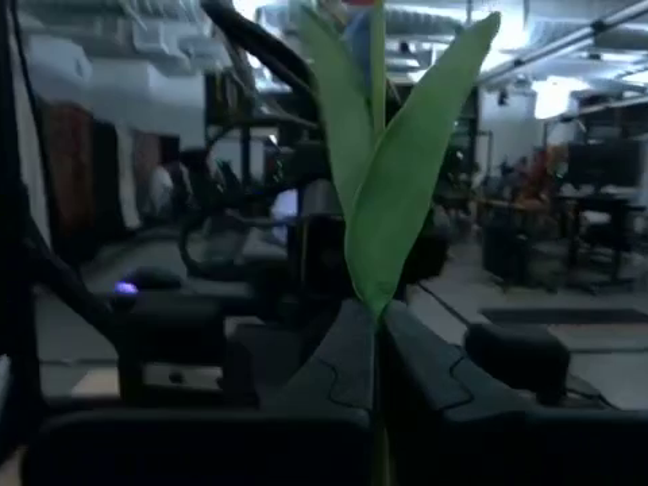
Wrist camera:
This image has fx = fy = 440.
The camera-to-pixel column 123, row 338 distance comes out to 0.19 m.
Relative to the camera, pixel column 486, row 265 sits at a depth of 4.58 m.
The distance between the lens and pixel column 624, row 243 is 4.23 m.
